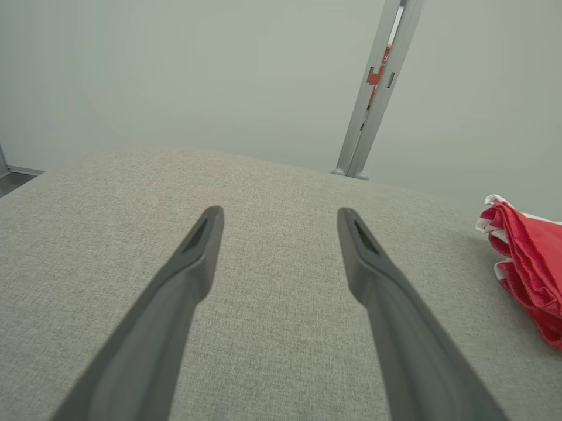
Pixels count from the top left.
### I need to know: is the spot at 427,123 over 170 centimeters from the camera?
no

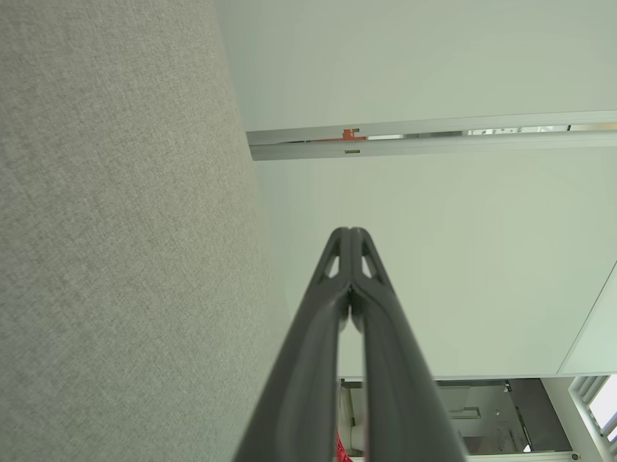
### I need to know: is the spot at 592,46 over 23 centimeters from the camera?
yes

